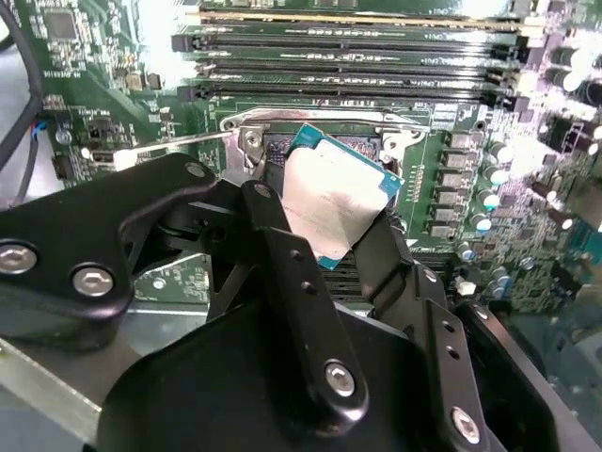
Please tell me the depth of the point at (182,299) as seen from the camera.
24.6 cm
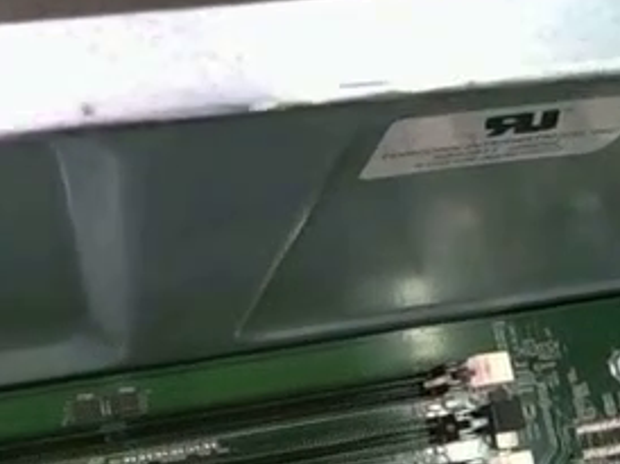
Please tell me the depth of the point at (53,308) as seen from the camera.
13.8 cm
